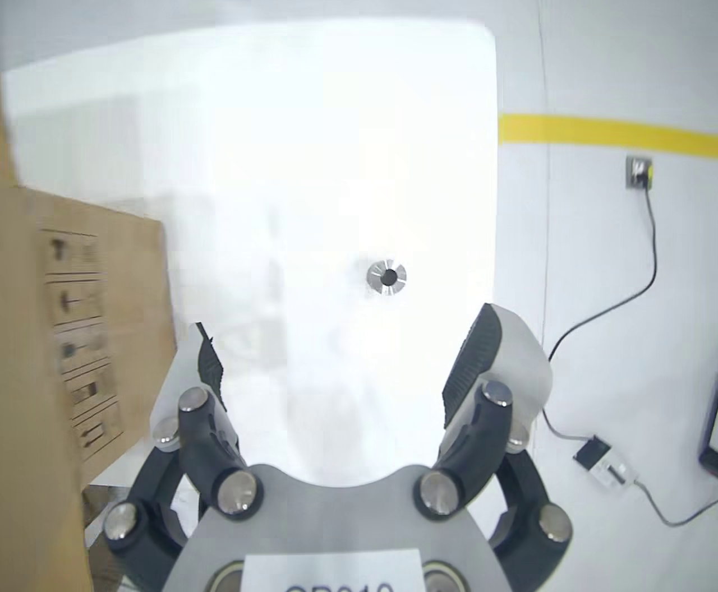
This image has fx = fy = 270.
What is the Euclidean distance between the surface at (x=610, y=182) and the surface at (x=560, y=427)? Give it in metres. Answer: 0.927
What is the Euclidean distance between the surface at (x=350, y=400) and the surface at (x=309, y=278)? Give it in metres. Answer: 0.167
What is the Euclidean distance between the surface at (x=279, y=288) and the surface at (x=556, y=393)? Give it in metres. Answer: 1.129
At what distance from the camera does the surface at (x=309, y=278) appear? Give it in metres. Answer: 0.333
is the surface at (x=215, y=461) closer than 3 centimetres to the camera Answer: no
